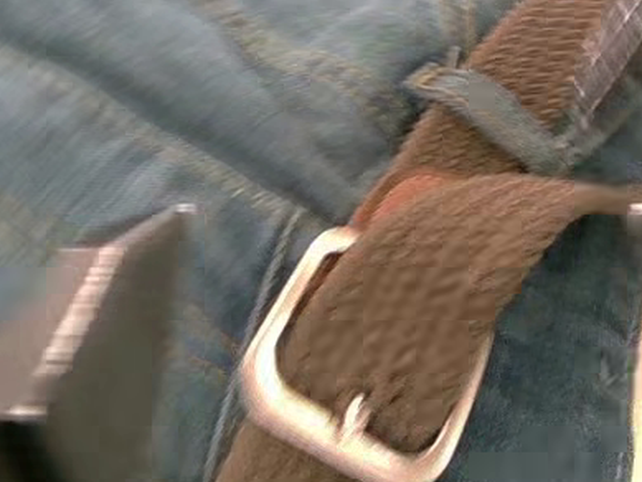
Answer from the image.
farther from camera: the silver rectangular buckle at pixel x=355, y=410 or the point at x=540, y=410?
The point at x=540, y=410 is more distant.
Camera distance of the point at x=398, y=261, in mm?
The point at x=398, y=261 sits about 131 mm away.
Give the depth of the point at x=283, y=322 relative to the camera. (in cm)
I'd estimate 13.1 cm.
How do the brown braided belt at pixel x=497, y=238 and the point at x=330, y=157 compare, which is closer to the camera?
The brown braided belt at pixel x=497, y=238, it seems.
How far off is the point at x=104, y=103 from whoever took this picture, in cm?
About 16.5 cm.
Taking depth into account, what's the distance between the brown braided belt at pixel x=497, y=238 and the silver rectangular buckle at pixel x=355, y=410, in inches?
Straight line: 1.7 in.
